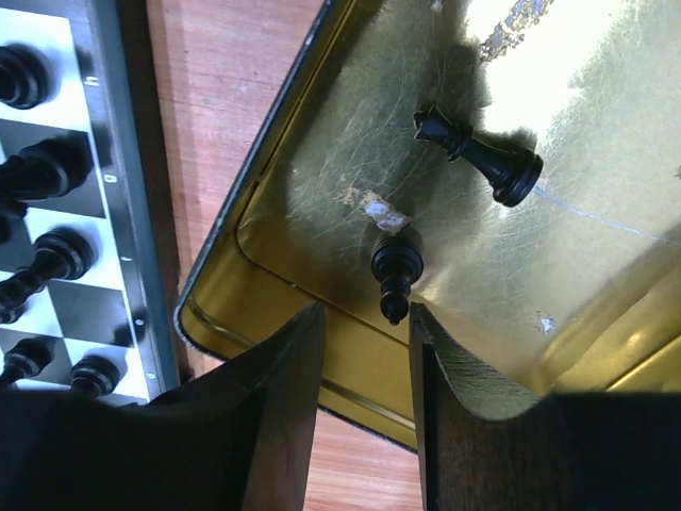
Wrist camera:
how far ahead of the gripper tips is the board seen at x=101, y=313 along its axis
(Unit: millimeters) The board seen at x=101, y=313: 19 millimeters.
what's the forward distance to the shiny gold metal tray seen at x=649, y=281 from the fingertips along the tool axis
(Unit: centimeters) 2.1 centimeters forward.
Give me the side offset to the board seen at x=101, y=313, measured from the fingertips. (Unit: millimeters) About 109 millimeters left, I think.
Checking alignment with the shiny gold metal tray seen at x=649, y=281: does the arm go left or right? Right.
